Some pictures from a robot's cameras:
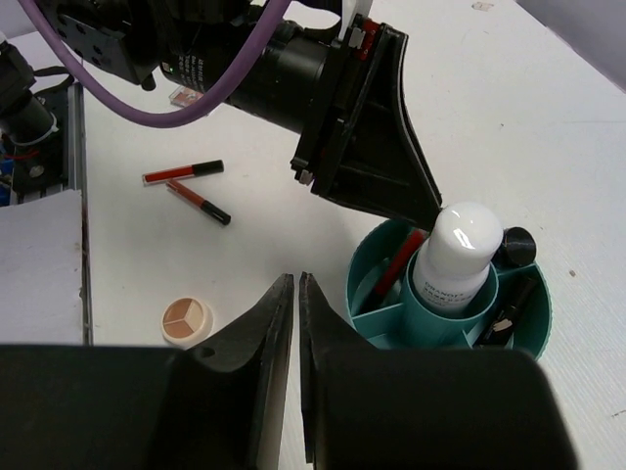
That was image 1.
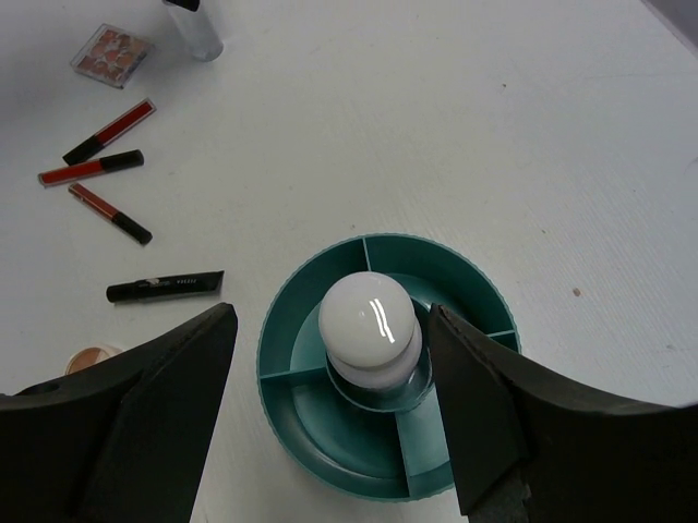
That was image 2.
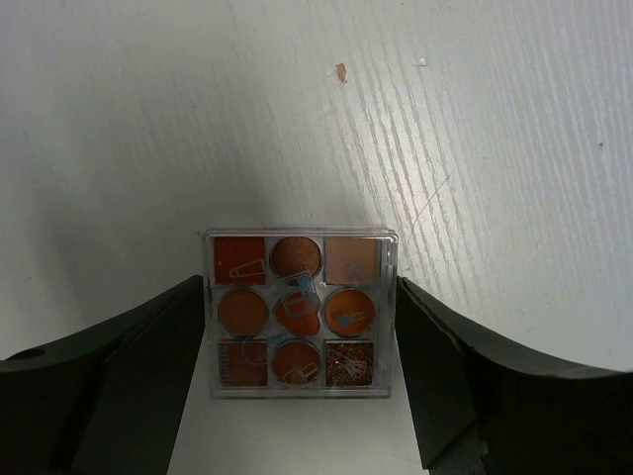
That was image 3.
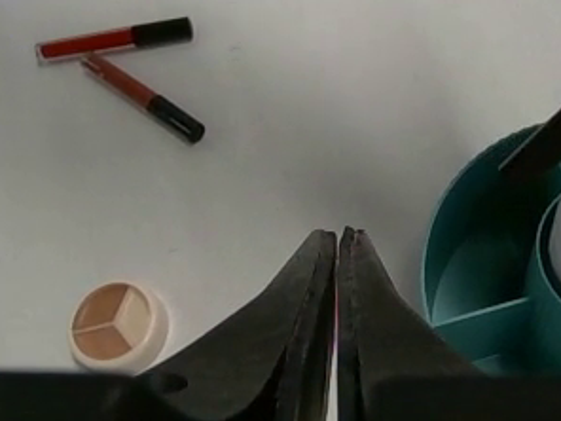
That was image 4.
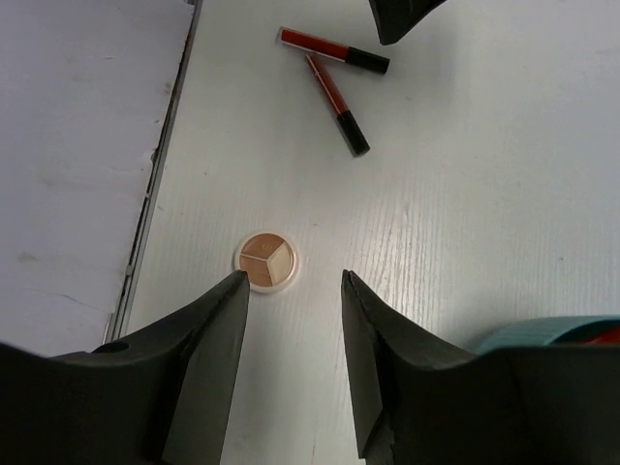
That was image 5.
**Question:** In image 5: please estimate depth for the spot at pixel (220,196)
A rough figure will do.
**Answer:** 32 cm

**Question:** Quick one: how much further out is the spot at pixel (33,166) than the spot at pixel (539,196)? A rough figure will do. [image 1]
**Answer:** 9 cm

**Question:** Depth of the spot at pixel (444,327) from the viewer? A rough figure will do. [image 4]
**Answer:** 29 cm

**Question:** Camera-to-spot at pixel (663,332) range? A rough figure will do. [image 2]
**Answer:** 32 cm

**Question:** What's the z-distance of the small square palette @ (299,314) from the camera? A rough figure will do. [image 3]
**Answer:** 14 cm

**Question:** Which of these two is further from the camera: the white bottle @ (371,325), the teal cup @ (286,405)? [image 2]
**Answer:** The teal cup

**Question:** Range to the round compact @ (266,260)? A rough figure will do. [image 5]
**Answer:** 29 cm

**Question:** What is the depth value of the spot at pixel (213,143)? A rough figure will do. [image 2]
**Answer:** 42 cm

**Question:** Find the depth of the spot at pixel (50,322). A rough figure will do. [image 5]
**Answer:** 29 cm

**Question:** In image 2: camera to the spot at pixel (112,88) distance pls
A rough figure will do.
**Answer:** 46 cm

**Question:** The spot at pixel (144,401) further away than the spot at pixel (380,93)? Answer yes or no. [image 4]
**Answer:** No

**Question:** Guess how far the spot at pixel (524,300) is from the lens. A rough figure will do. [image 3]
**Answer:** 15 cm

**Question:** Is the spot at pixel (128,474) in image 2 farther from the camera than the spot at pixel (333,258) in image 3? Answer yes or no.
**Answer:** No

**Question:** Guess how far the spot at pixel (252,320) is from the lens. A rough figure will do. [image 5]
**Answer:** 30 cm

